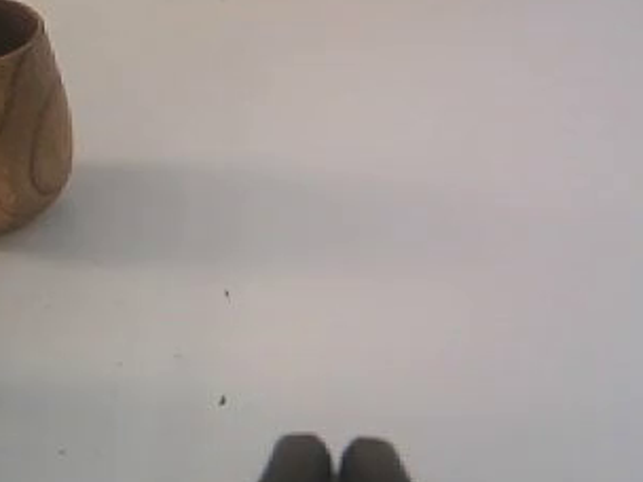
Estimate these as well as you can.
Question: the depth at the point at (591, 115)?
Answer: About 53.6 centimeters.

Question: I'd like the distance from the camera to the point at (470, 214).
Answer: About 45.7 centimeters.

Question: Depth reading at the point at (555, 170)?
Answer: About 49.1 centimeters.

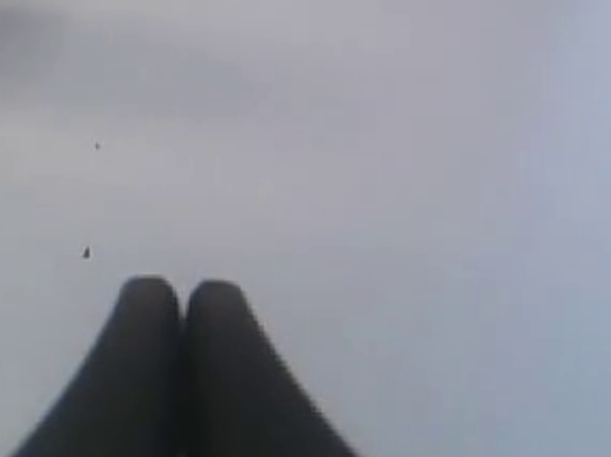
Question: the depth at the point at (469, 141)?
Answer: About 44.7 centimeters.

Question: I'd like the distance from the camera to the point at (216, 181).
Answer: About 39.6 centimeters.

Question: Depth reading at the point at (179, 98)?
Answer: About 43.4 centimeters.

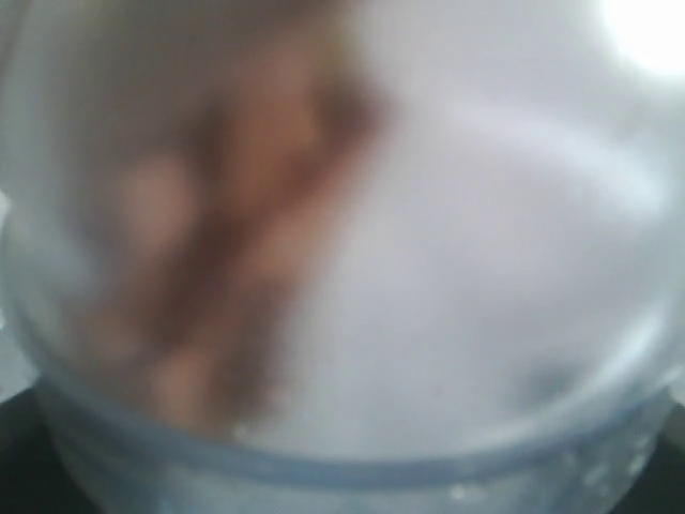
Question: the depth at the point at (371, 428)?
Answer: About 7.5 centimeters.

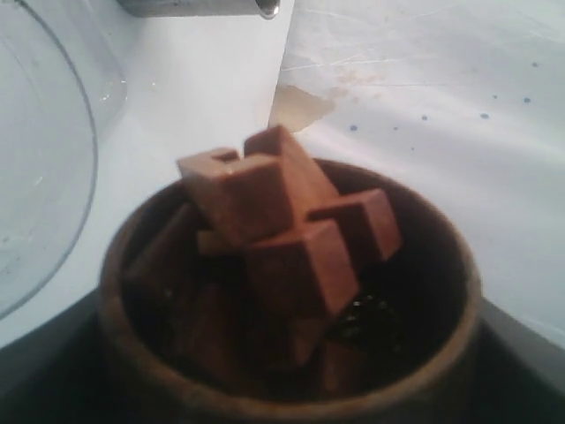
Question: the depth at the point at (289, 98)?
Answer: About 80.6 centimeters.

